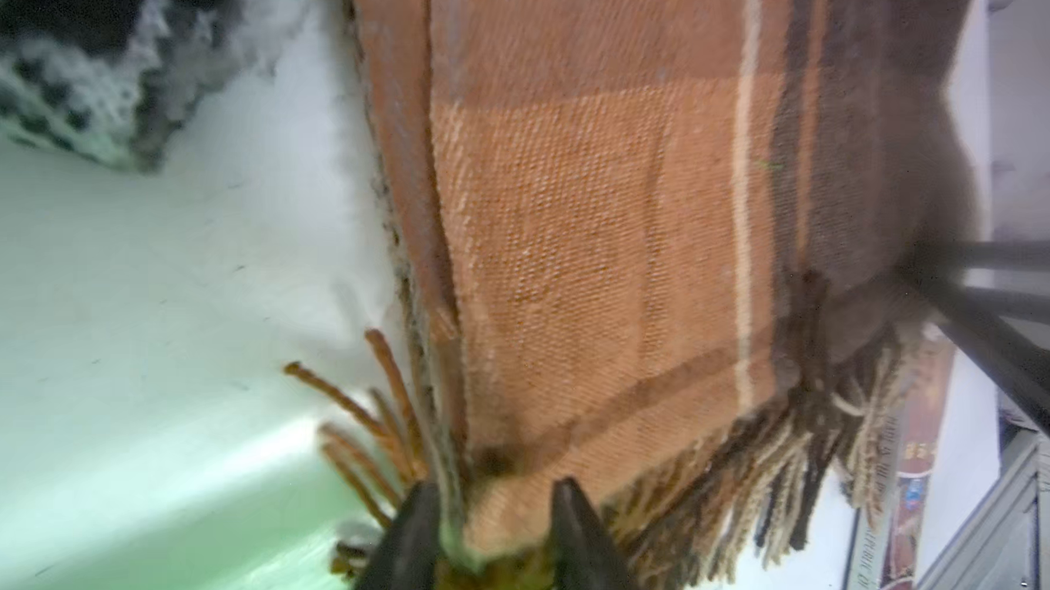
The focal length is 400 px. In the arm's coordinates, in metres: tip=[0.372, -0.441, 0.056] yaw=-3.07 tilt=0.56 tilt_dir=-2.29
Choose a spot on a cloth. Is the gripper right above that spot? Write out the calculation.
Cloth: at (664, 125)
Where the gripper would land: (481, 468)
Error right in the picture ≈ 0.051 m
Error up in the picture ≈ 0.088 m
Picture right, in the arm's axes = (cos(yaw), sin(yaw)) = (cos(-3.07), sin(-3.07)) = (-0.997, -0.072)
Picture up, in the arm's axes = (-sin(yaw), cos(yaw)) = (0.072, -0.997)
Move = error right × picture right + error up × picture up = 0.051 × (-0.997, -0.072) + 0.088 × (0.072, -0.997) = (-0.045, -0.091) m
Goal = tip + move = (0.372, -0.441) + (-0.045, -0.091) = (0.327, -0.532) m
Distance to move = √((-0.045)² + (-0.091)²) = 0.102 m
Lined up (within 0.02 m)? 0.102 ≥ 0.02, so no
